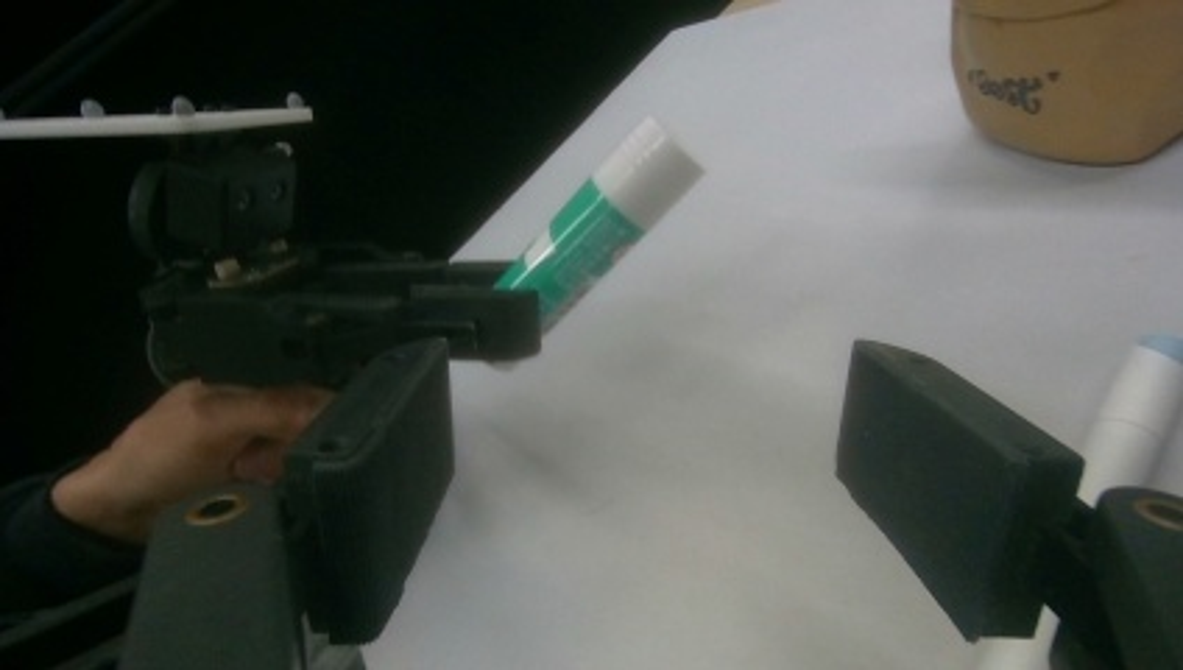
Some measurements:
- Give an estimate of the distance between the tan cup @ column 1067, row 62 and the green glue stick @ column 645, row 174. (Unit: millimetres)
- approx. 131mm
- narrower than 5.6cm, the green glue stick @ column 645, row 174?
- yes
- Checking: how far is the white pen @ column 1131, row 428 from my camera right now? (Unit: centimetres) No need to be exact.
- approx. 14cm
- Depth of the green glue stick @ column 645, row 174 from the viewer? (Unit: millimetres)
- approx. 191mm
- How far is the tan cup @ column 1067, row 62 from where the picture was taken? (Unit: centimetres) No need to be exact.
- approx. 18cm
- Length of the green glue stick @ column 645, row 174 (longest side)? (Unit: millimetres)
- approx. 65mm
